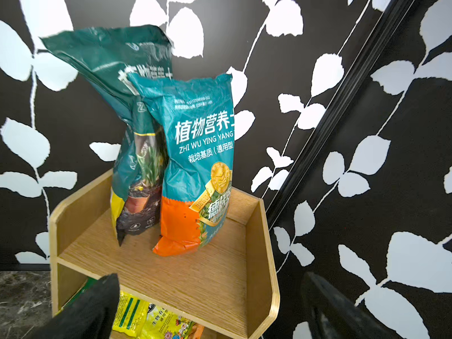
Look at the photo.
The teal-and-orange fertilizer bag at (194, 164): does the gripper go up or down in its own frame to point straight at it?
Down.
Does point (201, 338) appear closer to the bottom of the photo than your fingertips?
Yes.
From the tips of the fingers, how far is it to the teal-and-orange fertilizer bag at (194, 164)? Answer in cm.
21.0 cm.
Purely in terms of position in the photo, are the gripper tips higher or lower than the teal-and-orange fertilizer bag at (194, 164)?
Lower.
